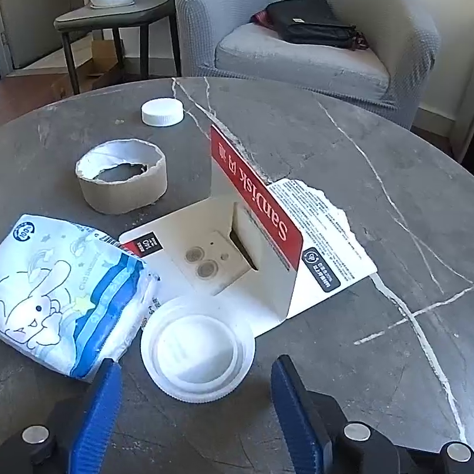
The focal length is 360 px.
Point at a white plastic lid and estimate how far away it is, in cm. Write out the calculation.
Pixel: (197, 352)
Opposite edges: (154, 313), (236, 386)
Apparent size = √((236 - 154)² + (386 - 313)²) = 110 px
True size ≈ 4.3 cm
Distance = focal length · true size / apparent size = 360 · 4.3 / 110 = 14.1 cm
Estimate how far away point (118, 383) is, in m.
0.114
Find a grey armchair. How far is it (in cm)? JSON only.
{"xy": [383, 79], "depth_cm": 75.7}
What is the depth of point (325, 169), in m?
0.210
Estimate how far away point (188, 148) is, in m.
0.224
